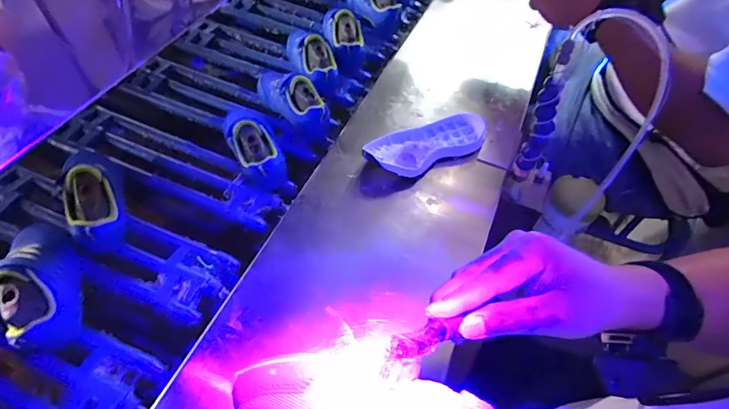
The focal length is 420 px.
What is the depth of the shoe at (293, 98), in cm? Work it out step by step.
Edges: (261, 73), (329, 121)
Physical size across the view ~ 12.8 cm
Size in the image = sqrt((329 - 261)**2 + (121 - 73)**2) = 83 px
Distance from the camera = focal length * physical size / size in the image = 420 * 12.8 / 83 = 64.8 cm
